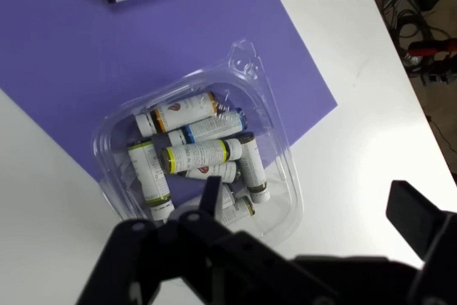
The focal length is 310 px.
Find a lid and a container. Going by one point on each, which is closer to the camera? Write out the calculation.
Lid: pixel (144, 122), depth ~ 27.8 cm
Container: pixel (232, 79), depth ~ 32.6 cm
Depths: 27.8 < 32.6
Answer: lid
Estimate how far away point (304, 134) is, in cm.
36.9
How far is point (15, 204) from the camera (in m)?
0.29
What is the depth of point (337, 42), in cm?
35.5
